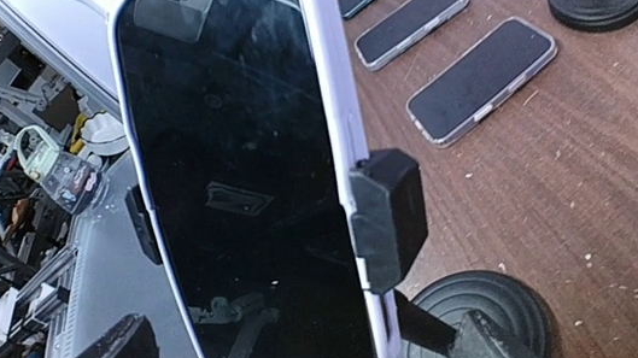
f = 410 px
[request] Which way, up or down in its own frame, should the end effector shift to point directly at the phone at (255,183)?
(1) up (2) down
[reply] 1
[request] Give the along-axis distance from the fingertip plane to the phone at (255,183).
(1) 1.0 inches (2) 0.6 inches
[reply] 1
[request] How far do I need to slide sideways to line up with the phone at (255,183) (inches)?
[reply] left 0.5 inches
